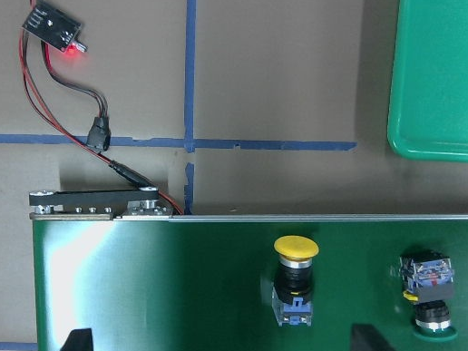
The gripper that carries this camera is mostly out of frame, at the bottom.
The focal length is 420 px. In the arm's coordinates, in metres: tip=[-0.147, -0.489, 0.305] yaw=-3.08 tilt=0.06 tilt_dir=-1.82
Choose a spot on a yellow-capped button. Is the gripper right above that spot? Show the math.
Yellow-capped button: pixel (295, 247)
Spot straight below the gripper: (196, 230)
Error right in the image ~ 0.092 m
Error up in the image ~ -0.017 m
Image right, in the arm's axes = (cos(yaw), sin(yaw)) = (cos(-3.08), sin(-3.08)) = (-0.998, -0.062)
Image up, in the arm's axes = (-sin(yaw), cos(yaw)) = (0.062, -0.998)
Move = error right * image right + error up * image up = 0.092 * (-0.998, -0.062) + (-0.017) * (0.062, -0.998) = (-0.093, 0.011) m
Target = tip + move = (-0.147, -0.489) + (-0.093, 0.011) = (-0.240, -0.478) m
Distance to move = sqrt((-0.093)**2 + 0.011**2) = 0.094 m
Lined up (within 0.02 m)? 0.094 >= 0.02, so no
